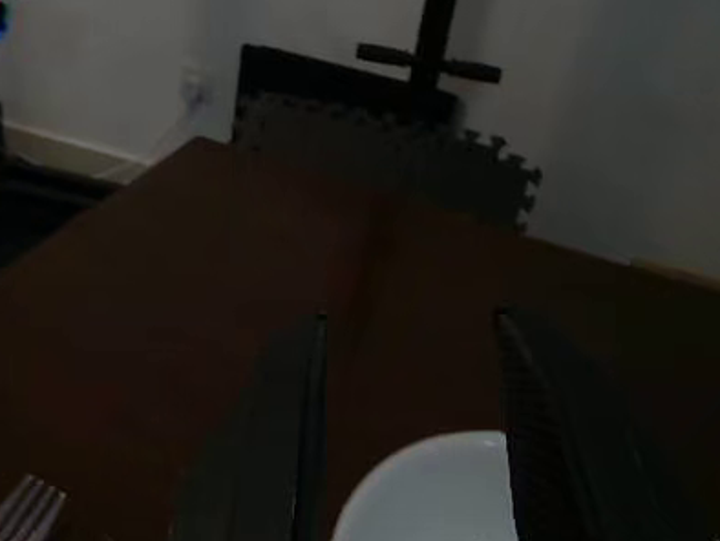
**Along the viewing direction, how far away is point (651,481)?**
Close to 7.4 centimetres.

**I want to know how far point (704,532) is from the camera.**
7.1 centimetres from the camera.

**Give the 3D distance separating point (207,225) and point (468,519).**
Roughly 26.2 centimetres in a straight line.

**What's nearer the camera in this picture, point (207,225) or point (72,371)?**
point (72,371)

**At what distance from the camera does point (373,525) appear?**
It's about 27.6 centimetres away.

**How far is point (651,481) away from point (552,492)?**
About 1.0 centimetres apart.

